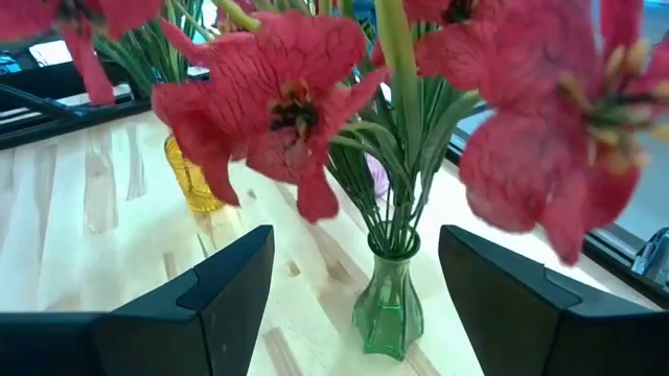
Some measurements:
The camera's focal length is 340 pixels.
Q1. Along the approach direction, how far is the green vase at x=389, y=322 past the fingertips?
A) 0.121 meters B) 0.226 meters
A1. A

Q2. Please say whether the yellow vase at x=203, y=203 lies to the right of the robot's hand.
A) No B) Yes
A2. A

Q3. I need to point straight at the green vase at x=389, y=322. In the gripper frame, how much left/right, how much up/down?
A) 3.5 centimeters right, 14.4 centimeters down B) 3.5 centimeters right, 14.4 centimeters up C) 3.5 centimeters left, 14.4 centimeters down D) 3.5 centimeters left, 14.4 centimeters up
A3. A

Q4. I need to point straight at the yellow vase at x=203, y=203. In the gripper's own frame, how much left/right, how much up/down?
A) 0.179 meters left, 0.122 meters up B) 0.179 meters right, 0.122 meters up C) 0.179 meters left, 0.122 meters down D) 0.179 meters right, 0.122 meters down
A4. C

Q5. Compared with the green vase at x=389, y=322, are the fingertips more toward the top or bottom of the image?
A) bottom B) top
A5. B

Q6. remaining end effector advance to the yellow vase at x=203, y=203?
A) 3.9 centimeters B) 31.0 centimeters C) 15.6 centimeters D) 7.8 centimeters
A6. B

